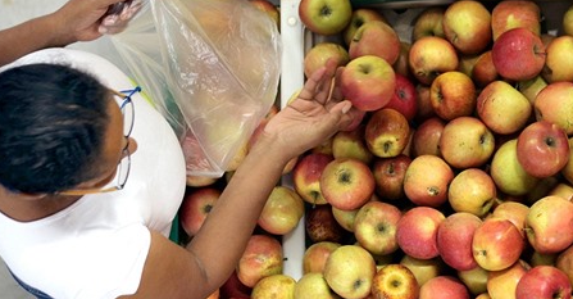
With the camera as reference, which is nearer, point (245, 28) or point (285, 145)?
point (285, 145)

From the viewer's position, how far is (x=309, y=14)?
1894mm

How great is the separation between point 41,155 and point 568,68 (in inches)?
43.6

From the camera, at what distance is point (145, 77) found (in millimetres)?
1910

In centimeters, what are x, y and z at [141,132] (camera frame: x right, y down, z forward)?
(-26, -3, 158)

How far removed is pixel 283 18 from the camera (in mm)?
1964

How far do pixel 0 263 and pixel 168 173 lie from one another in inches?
40.0

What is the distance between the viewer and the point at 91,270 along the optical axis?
131 cm

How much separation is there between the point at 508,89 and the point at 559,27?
27 cm

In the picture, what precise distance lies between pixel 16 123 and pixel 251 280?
0.88 m

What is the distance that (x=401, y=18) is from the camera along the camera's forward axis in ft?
6.55

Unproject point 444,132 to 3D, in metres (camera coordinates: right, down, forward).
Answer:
(0.32, -0.03, 1.81)

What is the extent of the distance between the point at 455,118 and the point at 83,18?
764 mm

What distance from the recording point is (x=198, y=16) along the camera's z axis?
187 centimetres

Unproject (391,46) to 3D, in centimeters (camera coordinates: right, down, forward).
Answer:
(22, -21, 184)

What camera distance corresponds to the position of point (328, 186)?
1810 millimetres

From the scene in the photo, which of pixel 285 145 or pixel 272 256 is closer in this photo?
pixel 285 145

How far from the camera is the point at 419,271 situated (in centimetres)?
181

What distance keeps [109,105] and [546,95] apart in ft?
3.05

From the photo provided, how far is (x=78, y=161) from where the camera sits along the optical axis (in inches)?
45.4
